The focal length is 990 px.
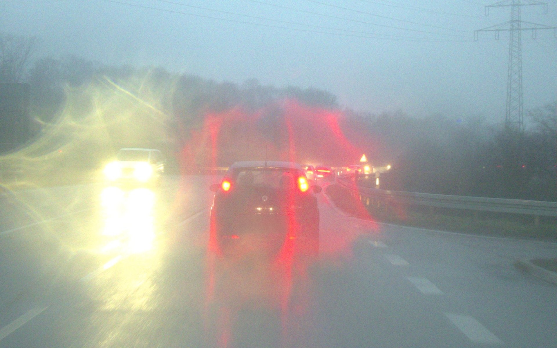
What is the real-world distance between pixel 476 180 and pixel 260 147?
18.9m

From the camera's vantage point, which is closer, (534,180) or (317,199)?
(317,199)

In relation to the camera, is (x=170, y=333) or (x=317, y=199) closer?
(x=170, y=333)

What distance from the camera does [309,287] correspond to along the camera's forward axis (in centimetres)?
1359

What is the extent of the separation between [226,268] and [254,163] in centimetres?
148

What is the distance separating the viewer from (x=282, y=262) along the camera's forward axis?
13687 mm

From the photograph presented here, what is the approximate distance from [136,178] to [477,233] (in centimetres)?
2705

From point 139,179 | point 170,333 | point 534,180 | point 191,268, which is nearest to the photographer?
point 170,333

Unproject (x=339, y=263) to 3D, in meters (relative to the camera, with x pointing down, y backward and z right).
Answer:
(1.27, -13.65, 0.86)

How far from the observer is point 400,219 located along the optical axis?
26.1 metres

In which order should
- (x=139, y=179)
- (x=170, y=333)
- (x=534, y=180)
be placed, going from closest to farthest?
(x=170, y=333) → (x=534, y=180) → (x=139, y=179)

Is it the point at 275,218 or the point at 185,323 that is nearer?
the point at 185,323

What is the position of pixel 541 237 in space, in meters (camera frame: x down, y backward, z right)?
(1.42, -20.99, 5.59)

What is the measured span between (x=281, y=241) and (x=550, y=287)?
3.63 m

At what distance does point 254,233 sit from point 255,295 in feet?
2.75

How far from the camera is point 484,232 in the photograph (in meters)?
22.5

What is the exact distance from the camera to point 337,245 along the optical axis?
1360 cm

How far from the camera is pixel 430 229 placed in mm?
24383

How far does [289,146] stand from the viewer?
13889 mm

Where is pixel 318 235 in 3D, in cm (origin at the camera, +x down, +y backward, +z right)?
(88, -1367, 57)

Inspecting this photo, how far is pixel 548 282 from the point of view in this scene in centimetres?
1313

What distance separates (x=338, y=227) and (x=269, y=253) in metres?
1.02

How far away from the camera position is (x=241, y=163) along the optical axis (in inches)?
548
